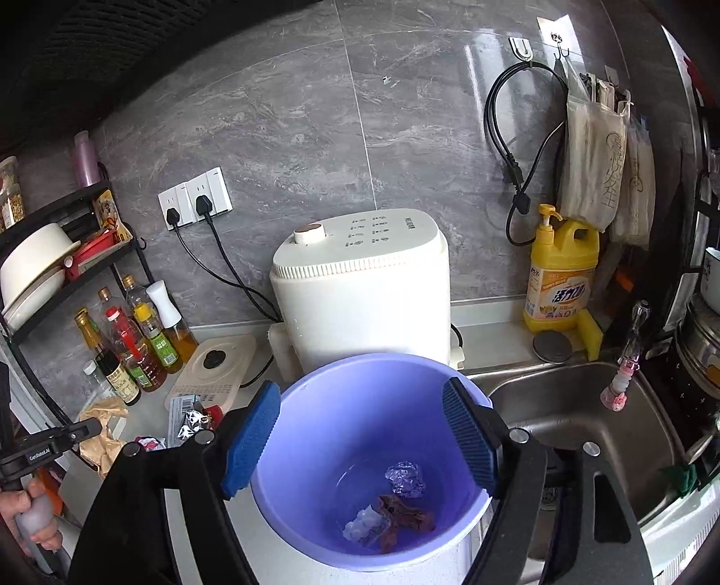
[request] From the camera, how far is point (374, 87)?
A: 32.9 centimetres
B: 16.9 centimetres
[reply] A
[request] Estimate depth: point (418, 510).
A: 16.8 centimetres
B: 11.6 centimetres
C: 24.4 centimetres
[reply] C
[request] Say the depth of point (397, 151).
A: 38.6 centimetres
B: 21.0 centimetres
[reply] A
